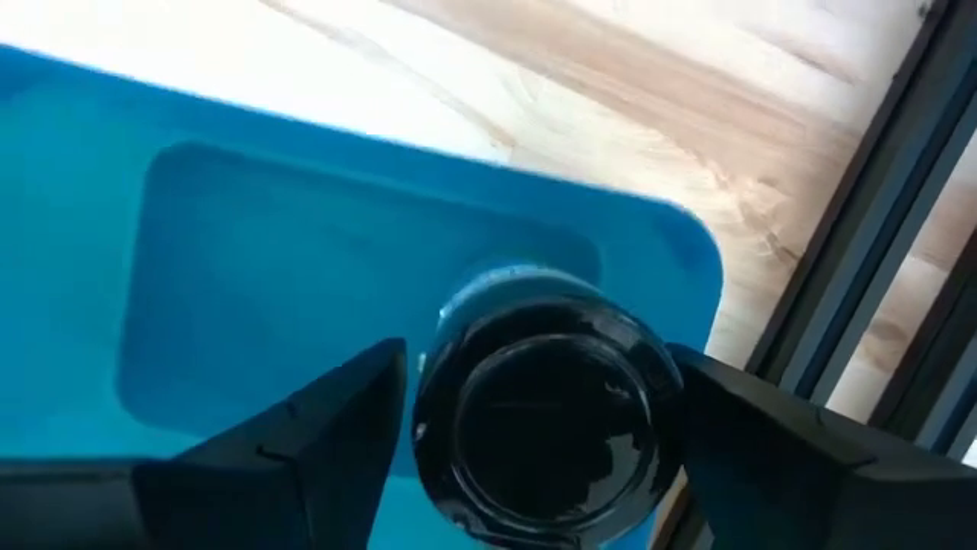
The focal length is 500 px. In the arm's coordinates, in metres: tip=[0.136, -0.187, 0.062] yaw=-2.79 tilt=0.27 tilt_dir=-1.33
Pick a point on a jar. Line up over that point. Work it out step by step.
Jar: pixel (544, 413)
Where the gripper would land: (537, 363)
Error right in the image ≈ -0.003 m
Error up in the image ≈ 0.000 m
Image right, in the arm's axes = (cos(yaw), sin(yaw)) = (cos(-2.79), sin(-2.79)) = (-0.939, -0.344)
Image up, in the arm's axes = (-sin(yaw), cos(yaw)) = (0.344, -0.939)
Move = error right * image right + error up * image up = -0.003 * (-0.939, -0.344) + 0.000 * (0.344, -0.939) = (0.003, 0.001) m
Target = tip + move = (0.136, -0.187) + (0.003, 0.001) = (0.139, -0.186) m
Distance to move = sqrt(0.003^2 + 0.001^2) = 0.003 m
Lined up before the move (within 0.02 m)? 0.003 < 0.02, so yes
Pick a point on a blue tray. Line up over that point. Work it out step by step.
Blue tray: pixel (275, 243)
Where the gripper would land: (537, 363)
Error right in the image ≈ -0.086 m
Error up in the image ≈ 0.024 m
Image right, in the arm's axes = (cos(yaw), sin(yaw)) = (cos(-2.79), sin(-2.79)) = (-0.939, -0.344)
Image up, in the arm's axes = (-sin(yaw), cos(yaw)) = (0.344, -0.939)
Move = error right * image right + error up * image up = -0.086 * (-0.939, -0.344) + 0.024 * (0.344, -0.939) = (0.089, 0.007) m
Target = tip + move = (0.136, -0.187) + (0.089, 0.007) = (0.225, -0.180) m
Distance to move = sqrt(0.089^2 + 0.007^2) = 0.089 m
Lined up before the move (within 0.02 m)? 0.089 >= 0.02, so no
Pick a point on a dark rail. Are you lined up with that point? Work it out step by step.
Dark rail: pixel (870, 229)
Where the gripper would land: (537, 363)
Error right in the image ≈ 0.119 m
Error up in the image ≈ 0.031 m
Image right, in the arm's axes = (cos(yaw), sin(yaw)) = (cos(-2.79), sin(-2.79)) = (-0.939, -0.344)
Image up, in the arm's axes = (-sin(yaw), cos(yaw)) = (0.344, -0.939)
Move = error right * image right + error up * image up = 0.119 * (-0.939, -0.344) + 0.031 * (0.344, -0.939) = (-0.101, -0.070) m
Target = tip + move = (0.136, -0.187) + (-0.101, -0.070) = (0.035, -0.257) m
Distance to move = sqrt((-0.101)^2 + (-0.070)^2) = 0.123 m
Lined up (within 0.02 m)? 0.123 >= 0.02, so no
